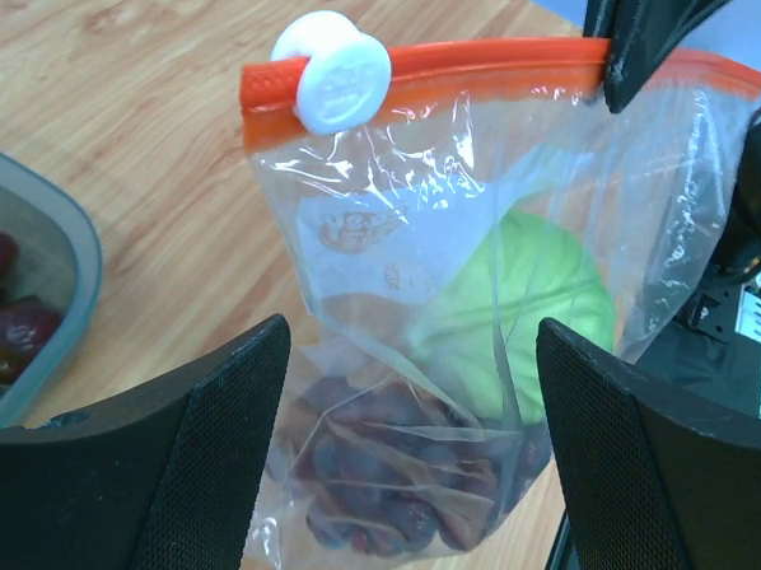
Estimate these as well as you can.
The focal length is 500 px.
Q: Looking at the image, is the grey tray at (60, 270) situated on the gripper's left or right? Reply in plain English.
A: Hmm, left.
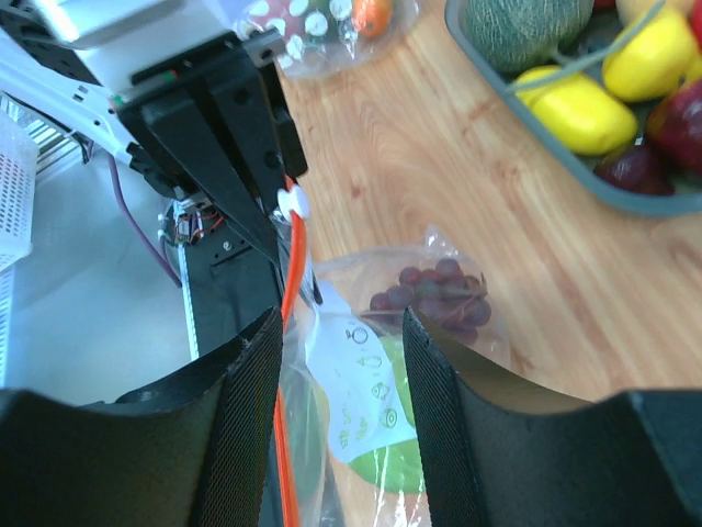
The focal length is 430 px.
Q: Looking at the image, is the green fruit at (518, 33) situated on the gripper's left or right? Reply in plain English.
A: Hmm, right.
